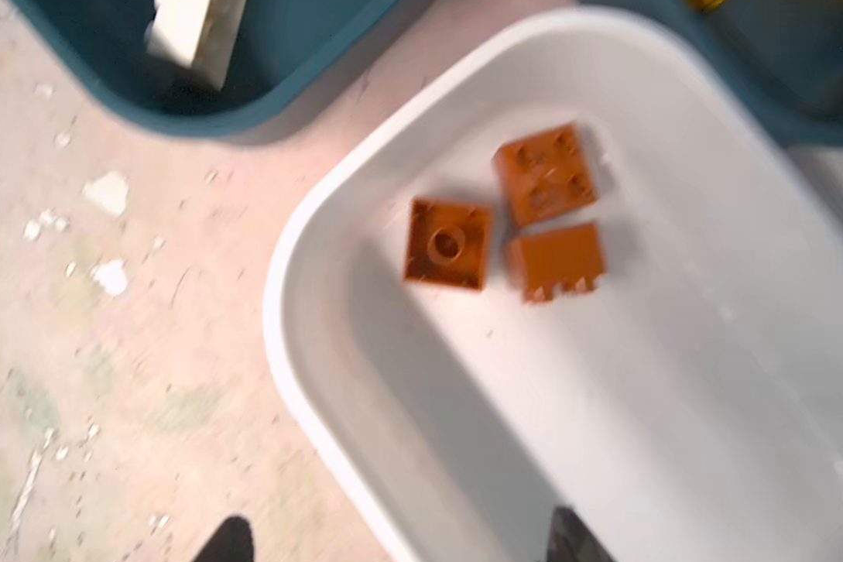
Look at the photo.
If we moved the brown square plastic brick located at (556, 259) instead of the camera, which way sideways would it need to go to be horizontally centred in the photo?
Answer:
left
is the brown lego located at (448, 227) narrow enough for a gripper opening of 1 centimetre? Write 1 for yes and 0 for no.
Answer:
0
Where the brown square plastic brick located at (556, 259) currently is, that's where the brown lego located at (448, 227) should go; what's the move in the camera's left/right, up/down and forward/back directions? I need it in centimeters. Count right and down and forward as positive.
Answer:
[3.9, 1.1, -1.2]
